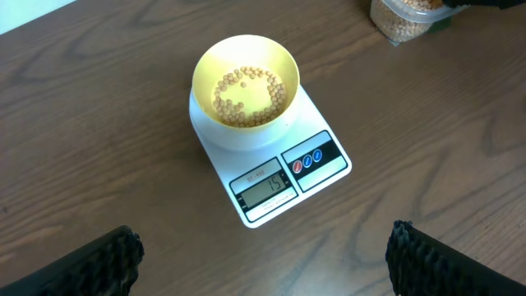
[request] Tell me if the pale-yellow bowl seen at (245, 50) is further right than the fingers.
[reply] Nope
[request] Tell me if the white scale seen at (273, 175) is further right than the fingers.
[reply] Yep
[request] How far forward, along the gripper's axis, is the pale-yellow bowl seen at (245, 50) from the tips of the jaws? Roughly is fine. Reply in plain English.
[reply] The along-axis distance from the fingertips to the pale-yellow bowl seen at (245, 50) works out to 28 cm.
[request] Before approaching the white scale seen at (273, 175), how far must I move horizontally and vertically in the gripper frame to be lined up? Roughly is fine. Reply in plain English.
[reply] To line the gripper up with the white scale seen at (273, 175) in its own frame, it should move 1 cm to the right and 10 cm down.
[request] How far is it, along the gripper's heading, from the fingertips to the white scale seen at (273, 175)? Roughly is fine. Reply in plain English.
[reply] For the fingertips to be even with the white scale seen at (273, 175), the arm must advance 21 cm.
